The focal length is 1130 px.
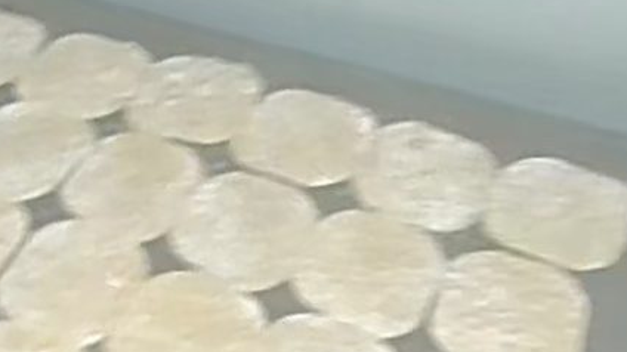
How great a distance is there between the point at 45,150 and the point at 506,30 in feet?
1.45

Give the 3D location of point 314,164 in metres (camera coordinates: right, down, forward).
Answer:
(0.000, -0.007, 0.714)

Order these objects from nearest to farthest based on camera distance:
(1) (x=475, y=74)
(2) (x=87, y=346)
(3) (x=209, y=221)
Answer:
(2) (x=87, y=346) < (3) (x=209, y=221) < (1) (x=475, y=74)

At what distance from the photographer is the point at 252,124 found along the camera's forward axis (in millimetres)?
739

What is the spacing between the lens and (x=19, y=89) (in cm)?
75.3

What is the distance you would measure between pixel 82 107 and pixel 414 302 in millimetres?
260

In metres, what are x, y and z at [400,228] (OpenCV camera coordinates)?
(0.051, 0.031, 0.680)

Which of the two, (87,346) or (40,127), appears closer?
(87,346)

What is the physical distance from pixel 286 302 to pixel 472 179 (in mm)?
145

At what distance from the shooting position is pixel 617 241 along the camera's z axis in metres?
0.67

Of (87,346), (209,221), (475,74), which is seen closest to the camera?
(87,346)

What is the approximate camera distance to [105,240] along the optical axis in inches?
26.27

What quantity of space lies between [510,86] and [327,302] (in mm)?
416

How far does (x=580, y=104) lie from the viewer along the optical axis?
97.4 cm

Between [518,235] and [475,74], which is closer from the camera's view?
[518,235]

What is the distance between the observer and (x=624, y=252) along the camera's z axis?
26.31 inches

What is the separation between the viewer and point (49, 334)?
62.2 centimetres

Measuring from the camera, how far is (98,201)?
687 mm

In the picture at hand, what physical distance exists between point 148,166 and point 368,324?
0.18 m

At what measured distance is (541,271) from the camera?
2.173ft

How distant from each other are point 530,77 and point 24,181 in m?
0.47

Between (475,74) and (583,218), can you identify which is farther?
(475,74)

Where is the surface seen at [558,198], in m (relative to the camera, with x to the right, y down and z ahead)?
(0.144, 0.014, 0.691)
